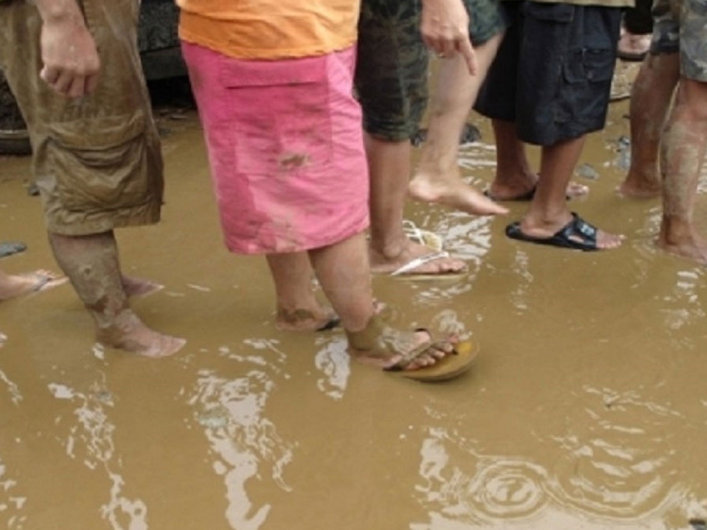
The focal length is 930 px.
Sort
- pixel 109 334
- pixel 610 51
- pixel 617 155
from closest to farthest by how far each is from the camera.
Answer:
pixel 109 334
pixel 610 51
pixel 617 155

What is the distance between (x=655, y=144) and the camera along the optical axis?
12.5 ft

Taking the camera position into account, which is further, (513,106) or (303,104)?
(513,106)

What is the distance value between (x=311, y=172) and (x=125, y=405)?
0.81m

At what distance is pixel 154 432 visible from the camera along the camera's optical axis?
2.37 metres

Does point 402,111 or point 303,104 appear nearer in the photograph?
point 303,104

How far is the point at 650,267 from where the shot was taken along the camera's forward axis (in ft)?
10.5

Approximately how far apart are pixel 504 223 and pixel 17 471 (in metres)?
2.08

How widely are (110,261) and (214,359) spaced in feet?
1.36

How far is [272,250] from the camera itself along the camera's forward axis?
2.38 m

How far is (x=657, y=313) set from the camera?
2.89 metres

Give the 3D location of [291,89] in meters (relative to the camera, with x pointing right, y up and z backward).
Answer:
(-0.15, 0.43, -2.24)

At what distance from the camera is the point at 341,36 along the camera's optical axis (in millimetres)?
2287

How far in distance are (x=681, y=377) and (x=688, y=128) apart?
1086 mm

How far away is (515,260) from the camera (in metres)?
3.31

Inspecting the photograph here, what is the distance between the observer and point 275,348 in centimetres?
275

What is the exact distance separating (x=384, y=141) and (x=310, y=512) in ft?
4.53

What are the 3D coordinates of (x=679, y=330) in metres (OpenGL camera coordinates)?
(0.97, -0.20, -2.79)

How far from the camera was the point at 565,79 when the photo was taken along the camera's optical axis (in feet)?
10.7

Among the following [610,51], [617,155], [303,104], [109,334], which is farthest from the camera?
[617,155]

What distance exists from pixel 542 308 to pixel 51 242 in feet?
4.96

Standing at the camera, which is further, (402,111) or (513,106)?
(513,106)

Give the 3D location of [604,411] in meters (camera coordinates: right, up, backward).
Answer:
(0.64, -0.38, -2.40)
